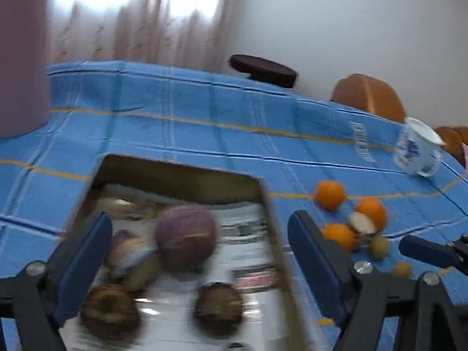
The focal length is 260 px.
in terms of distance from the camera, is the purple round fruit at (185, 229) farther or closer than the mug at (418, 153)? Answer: closer
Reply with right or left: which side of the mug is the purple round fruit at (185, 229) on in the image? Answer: left
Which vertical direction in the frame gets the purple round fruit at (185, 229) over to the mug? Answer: up
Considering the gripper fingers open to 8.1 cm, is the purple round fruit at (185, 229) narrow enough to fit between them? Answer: yes
